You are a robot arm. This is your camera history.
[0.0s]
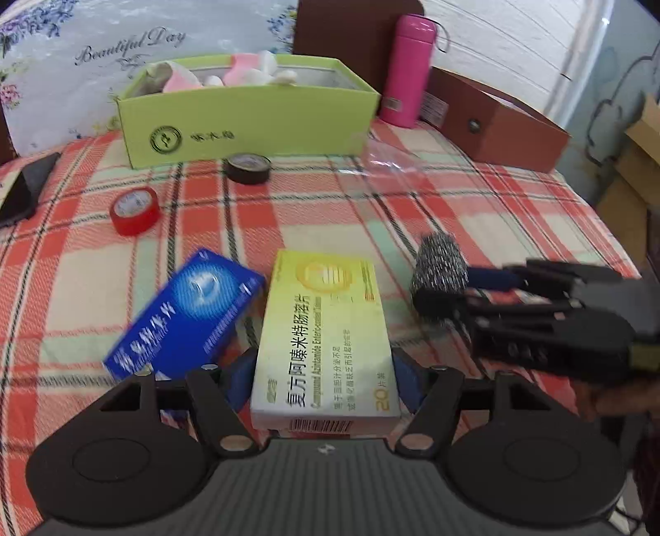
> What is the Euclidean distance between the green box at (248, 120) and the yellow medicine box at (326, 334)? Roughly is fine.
Around 25 cm.
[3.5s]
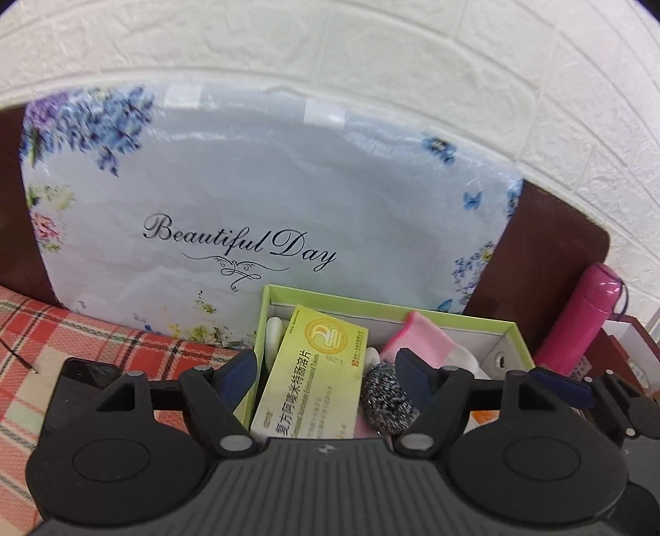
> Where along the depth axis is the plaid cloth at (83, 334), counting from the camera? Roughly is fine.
Around 27 cm.
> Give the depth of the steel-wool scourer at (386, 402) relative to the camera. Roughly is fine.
Around 21 cm.
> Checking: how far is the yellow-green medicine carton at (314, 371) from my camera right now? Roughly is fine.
Around 22 cm.
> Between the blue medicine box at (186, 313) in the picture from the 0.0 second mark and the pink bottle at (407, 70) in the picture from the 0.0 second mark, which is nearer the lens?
The blue medicine box.
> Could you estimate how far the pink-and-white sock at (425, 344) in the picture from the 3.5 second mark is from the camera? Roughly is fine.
Around 27 cm.
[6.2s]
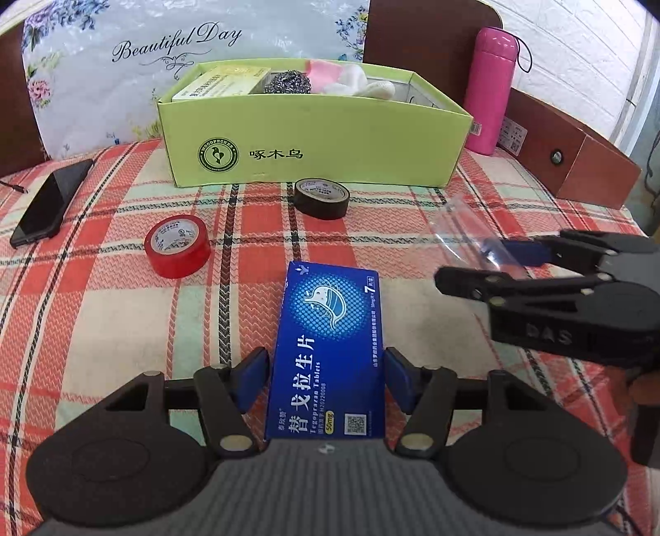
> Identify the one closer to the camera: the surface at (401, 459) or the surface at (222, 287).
The surface at (401, 459).
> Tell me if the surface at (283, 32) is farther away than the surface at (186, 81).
Yes.
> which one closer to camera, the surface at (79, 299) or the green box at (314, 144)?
The surface at (79, 299).
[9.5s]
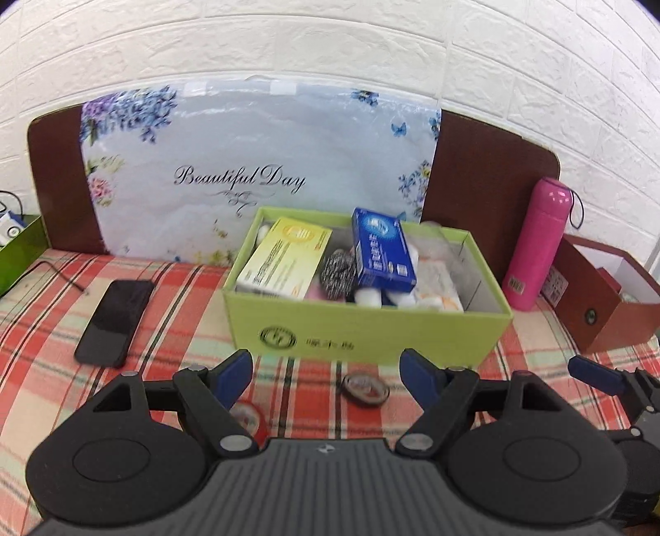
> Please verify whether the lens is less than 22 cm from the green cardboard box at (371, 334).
No.
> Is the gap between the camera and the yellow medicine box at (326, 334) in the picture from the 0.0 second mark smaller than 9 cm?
No.
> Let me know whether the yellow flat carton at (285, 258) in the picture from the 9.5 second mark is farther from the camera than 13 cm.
Yes.
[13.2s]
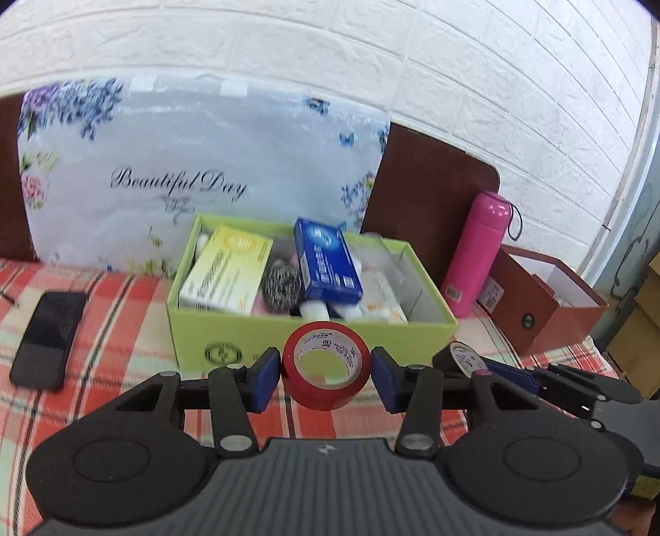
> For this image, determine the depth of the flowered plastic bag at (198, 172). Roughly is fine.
Around 31 cm.
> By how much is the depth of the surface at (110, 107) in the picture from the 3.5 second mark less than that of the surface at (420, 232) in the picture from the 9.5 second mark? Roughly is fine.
21 cm.
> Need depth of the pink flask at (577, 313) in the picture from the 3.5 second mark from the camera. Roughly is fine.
Around 29 cm.
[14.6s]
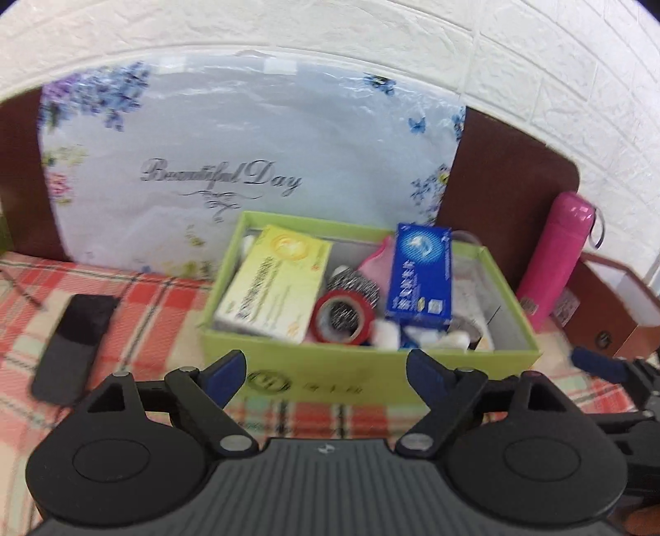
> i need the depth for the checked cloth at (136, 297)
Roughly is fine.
Around 30 cm.
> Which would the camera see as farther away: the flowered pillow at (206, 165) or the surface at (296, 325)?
The flowered pillow at (206, 165).
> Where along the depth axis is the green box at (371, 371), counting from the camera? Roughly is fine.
Around 22 cm.
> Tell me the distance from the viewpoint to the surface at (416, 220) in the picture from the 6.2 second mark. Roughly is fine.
Around 27 cm.
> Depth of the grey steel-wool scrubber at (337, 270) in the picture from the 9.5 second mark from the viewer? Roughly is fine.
Around 30 cm.
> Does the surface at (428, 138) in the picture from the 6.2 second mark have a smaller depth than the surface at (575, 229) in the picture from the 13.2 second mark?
Yes.
